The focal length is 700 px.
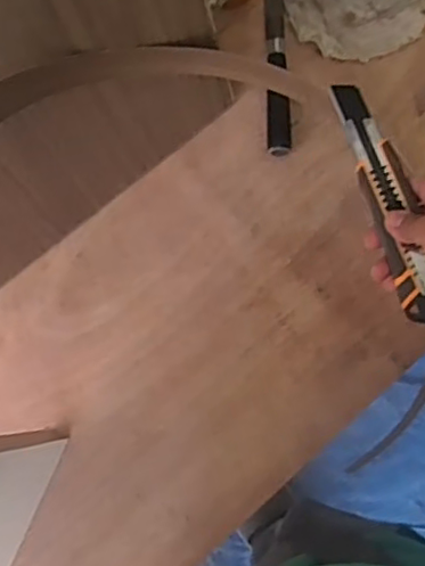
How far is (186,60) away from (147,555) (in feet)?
1.511

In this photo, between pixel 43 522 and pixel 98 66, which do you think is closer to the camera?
pixel 98 66

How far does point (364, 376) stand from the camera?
683mm

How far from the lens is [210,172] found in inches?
28.49

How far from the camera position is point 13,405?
690 millimetres

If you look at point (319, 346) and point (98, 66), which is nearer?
point (98, 66)

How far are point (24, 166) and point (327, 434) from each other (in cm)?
37.5

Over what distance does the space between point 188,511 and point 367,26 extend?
53.1 cm

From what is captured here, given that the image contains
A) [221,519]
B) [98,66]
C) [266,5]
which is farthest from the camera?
[266,5]

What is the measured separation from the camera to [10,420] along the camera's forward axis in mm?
686

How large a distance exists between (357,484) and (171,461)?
67.5 centimetres

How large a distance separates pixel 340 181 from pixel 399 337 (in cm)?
16.9

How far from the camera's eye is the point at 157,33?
1.929 feet

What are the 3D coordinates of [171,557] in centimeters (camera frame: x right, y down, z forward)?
(-3.9, 25.8, 66.7)

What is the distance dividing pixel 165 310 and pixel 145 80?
8.87 inches

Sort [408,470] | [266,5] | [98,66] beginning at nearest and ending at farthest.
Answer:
1. [98,66]
2. [266,5]
3. [408,470]

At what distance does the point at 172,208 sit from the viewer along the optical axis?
0.717 meters

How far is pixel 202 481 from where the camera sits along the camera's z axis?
672 mm

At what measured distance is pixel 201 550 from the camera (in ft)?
2.196

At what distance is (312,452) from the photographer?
0.674 metres

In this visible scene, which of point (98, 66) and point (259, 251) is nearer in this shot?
point (98, 66)

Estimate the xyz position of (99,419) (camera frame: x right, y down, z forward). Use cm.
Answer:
(-11.0, 13.3, 68.7)

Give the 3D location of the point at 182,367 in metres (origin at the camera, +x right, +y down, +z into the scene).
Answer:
(-0.029, 0.083, 0.693)
